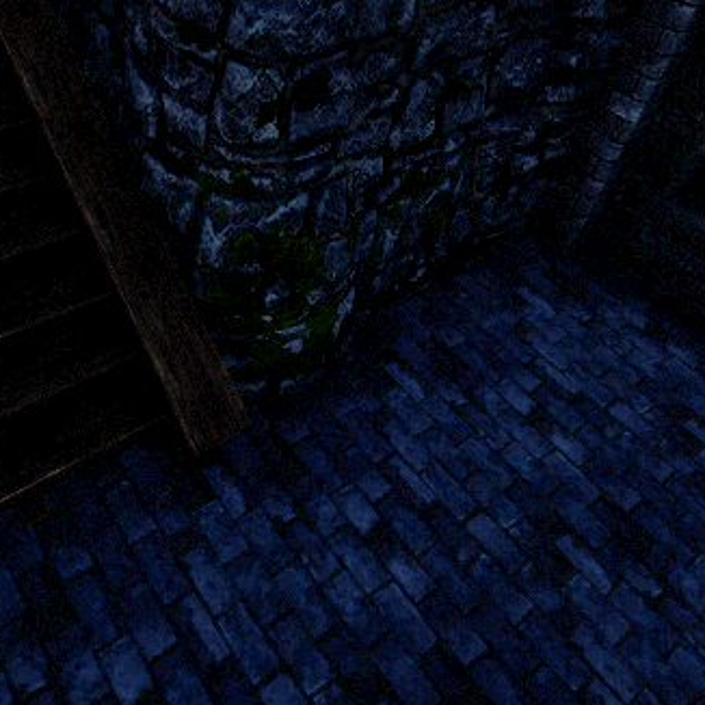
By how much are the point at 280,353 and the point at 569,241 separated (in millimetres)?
3089

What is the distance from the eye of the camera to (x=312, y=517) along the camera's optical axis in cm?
428

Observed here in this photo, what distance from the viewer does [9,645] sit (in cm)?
355

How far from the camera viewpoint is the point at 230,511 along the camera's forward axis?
420 centimetres

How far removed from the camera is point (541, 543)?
450cm

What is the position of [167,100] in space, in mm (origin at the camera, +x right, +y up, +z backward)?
(-1020, 1386, -3542)

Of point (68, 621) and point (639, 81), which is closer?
point (68, 621)

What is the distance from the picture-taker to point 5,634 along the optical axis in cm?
357

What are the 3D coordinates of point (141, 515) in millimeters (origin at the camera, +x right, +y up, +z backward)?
(-1220, -897, -4072)

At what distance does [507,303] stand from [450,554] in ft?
7.24

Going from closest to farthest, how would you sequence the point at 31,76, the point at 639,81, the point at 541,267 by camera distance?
the point at 31,76 < the point at 639,81 < the point at 541,267

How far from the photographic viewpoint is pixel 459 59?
13.9ft

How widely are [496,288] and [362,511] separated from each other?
2.36m

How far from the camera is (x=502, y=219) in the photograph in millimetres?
5846

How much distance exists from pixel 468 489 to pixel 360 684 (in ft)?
4.33

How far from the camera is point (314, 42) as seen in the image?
3.16 m

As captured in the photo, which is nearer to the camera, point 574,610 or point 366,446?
point 574,610

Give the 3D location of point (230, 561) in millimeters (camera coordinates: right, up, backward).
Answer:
(-696, -1106, -4030)

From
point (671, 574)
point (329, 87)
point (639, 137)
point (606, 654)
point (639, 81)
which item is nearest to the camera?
point (329, 87)

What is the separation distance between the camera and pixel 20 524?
153 inches

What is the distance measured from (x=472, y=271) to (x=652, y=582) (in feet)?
8.32

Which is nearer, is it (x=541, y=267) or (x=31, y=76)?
(x=31, y=76)

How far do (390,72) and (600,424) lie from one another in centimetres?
288
